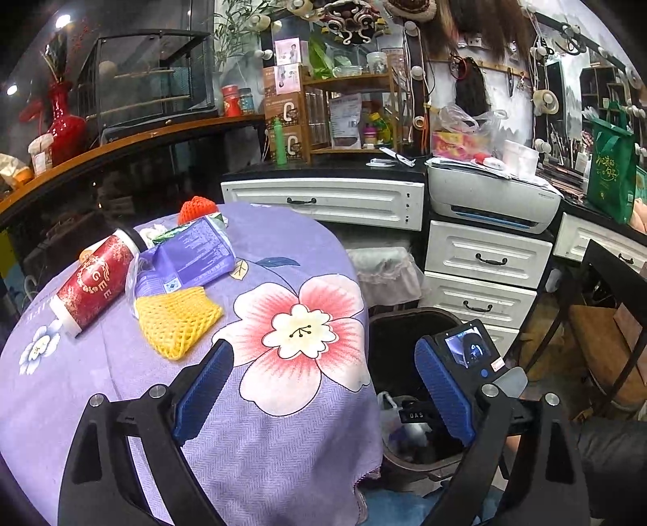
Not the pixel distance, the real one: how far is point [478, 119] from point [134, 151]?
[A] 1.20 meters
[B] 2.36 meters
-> A
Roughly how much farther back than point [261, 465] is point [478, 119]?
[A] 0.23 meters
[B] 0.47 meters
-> B
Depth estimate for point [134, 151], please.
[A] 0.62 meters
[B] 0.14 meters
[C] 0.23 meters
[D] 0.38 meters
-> A
